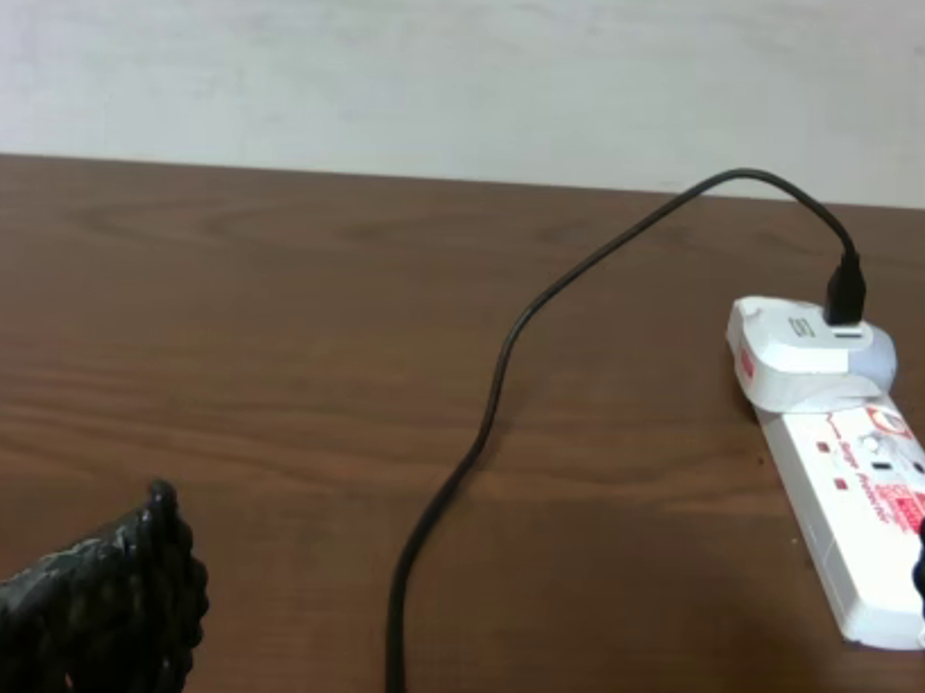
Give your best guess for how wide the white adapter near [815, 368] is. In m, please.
0.060 meters
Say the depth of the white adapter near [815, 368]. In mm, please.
329 millimeters
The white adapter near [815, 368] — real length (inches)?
6.0 inches
